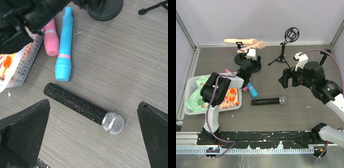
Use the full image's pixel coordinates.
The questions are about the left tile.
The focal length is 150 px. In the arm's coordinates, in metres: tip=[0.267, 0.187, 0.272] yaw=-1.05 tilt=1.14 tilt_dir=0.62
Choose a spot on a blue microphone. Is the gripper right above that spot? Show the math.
Blue microphone: pixel (64, 45)
Spot straight below the gripper: (113, 116)
Offset right in the image ≈ -0.131 m
Offset up in the image ≈ 0.197 m
Image right, in the arm's axes = (cos(yaw), sin(yaw)) = (cos(-1.05), sin(-1.05)) = (0.498, -0.867)
Image up, in the arm's axes = (-sin(yaw), cos(yaw)) = (0.867, 0.498)
Move = offset right · image right + offset up · image up = -0.131 · (0.498, -0.867) + 0.197 · (0.867, 0.498) = (0.106, 0.212) m
New position = tip + move = (0.267, 0.187) + (0.106, 0.212) = (0.373, 0.399) m
Distance to move = √(0.106² + 0.212²) = 0.237 m
Lined up (within 0.02 m)? 0.237 ≥ 0.02, so no
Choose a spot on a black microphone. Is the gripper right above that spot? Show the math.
Black microphone: pixel (78, 105)
Spot straight below the gripper: (113, 116)
Offset right in the image ≈ -0.087 m
Offset up in the image ≈ 0.028 m
Image right, in the arm's axes = (cos(yaw), sin(yaw)) = (cos(-1.05), sin(-1.05)) = (0.498, -0.867)
Image up, in the arm's axes = (-sin(yaw), cos(yaw)) = (0.867, 0.498)
Move = offset right · image right + offset up · image up = -0.087 · (0.498, -0.867) + 0.028 · (0.867, 0.498) = (-0.019, 0.089) m
New position = tip + move = (0.267, 0.187) + (-0.019, 0.089) = (0.248, 0.276) m
Distance to move = √((-0.019)² + 0.089²) = 0.091 m
Lined up (within 0.02 m)? 0.091 ≥ 0.02, so no
